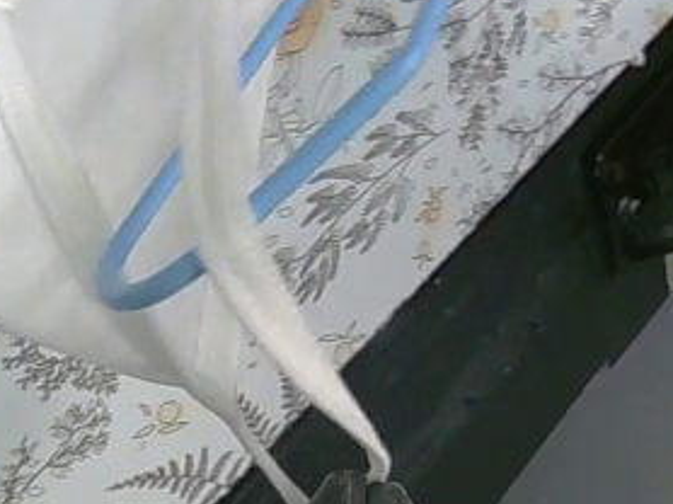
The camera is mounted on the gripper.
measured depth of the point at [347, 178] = 32.0 cm
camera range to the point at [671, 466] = 55.4 cm
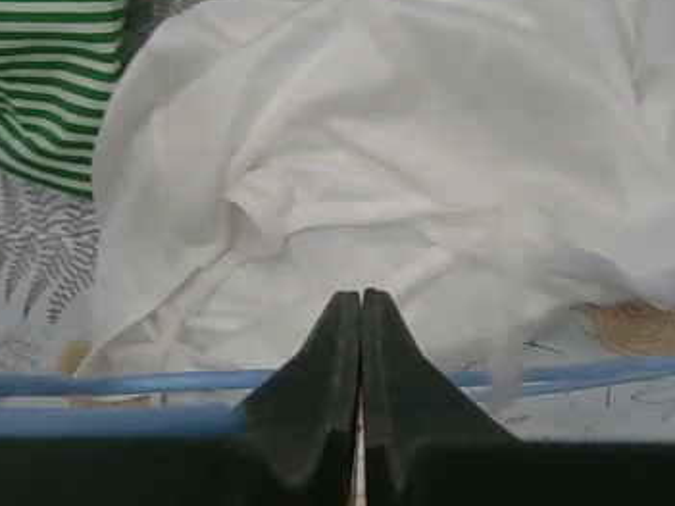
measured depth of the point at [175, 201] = 36.0 cm
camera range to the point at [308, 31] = 30.4 cm
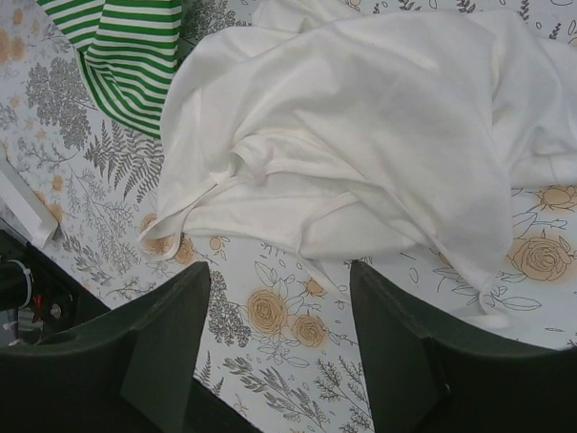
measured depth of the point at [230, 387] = 35.0 cm
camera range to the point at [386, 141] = 24.2 cm
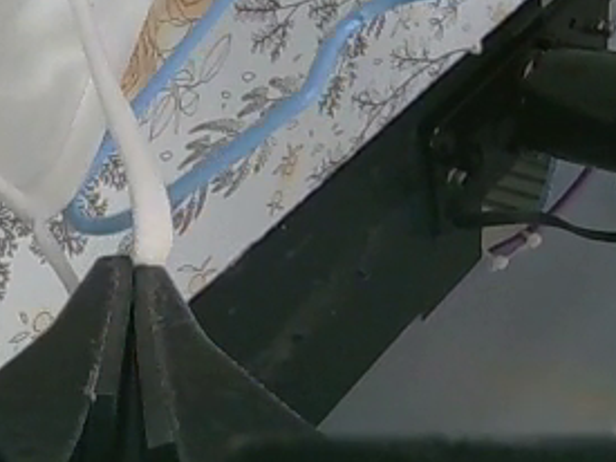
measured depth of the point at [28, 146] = 21.8 cm
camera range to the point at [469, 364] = 57.7 cm
